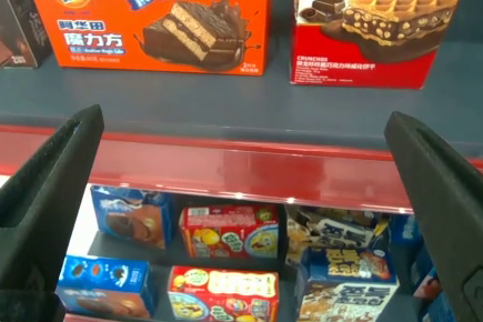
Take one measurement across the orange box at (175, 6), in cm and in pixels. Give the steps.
Real span ≈ 17.3 cm
Opposite edges: (38, 6), (268, 6)
Span in pixels = 268 - 38 = 230 px
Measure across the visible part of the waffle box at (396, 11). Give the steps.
Real span ≈ 9.7 cm
Opposite edges: (295, 8), (452, 13)
Span in pixels = √((452 - 295)² + (13 - 8)²) = 157 px
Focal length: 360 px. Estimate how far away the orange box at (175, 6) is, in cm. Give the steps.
Depth = focal length × real span / span in pixels = 360 × 17.3 / 230 = 27.1 cm
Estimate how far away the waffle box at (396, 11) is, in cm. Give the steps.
Depth = focal length × real span / span in pixels = 360 × 9.7 / 157 = 22.2 cm
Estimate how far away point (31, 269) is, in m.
0.078
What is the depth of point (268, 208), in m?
0.583
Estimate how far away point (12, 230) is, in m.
0.077
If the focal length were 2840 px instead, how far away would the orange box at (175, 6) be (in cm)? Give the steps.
Depth = focal length × real span / span in pixels = 2840 × 17.3 / 230 = 213.6 cm
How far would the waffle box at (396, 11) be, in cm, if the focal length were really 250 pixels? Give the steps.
Depth = focal length × real span / span in pixels = 250 × 9.7 / 157 = 15.4 cm
